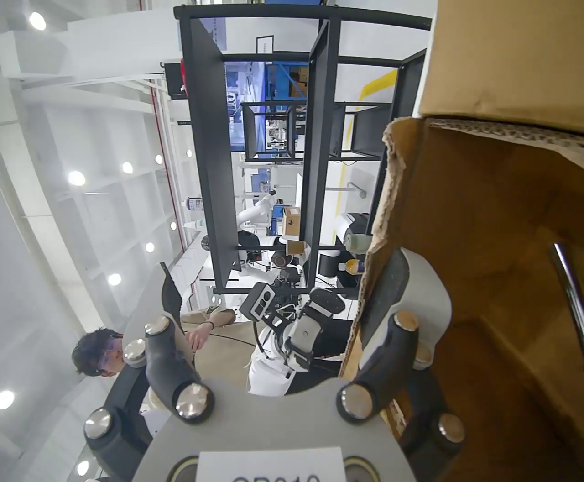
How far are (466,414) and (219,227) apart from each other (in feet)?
2.188

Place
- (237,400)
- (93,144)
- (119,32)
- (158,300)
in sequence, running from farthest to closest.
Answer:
(93,144), (119,32), (158,300), (237,400)

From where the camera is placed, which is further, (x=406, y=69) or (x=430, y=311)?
(x=406, y=69)

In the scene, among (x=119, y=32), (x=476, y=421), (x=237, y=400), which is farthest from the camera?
(x=119, y=32)

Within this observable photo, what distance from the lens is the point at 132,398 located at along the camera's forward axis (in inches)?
2.76

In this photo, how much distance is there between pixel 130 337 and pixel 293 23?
3.638 m

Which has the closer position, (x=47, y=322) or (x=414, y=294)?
(x=414, y=294)

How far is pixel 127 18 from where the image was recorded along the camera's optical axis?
103.68 inches

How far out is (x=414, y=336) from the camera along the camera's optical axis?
0.070m

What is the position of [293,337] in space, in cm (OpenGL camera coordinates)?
(1.3, -16.3, -36.6)

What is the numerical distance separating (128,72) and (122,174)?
1.931 meters

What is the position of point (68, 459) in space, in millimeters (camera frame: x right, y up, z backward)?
(-3104, -3141, -2735)

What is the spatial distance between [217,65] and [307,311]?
0.753 meters

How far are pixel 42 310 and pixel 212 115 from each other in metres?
4.225

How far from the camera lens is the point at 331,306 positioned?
1.177 feet

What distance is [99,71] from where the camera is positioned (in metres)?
2.922

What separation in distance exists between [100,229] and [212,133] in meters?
4.428

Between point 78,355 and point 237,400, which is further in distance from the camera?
point 78,355

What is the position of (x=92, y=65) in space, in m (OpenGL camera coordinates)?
(-2.751, 2.491, -2.869)

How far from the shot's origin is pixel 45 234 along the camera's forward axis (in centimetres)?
290.8

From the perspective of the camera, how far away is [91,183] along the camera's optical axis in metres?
3.646

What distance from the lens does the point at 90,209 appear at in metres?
3.611

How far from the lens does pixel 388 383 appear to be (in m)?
0.062
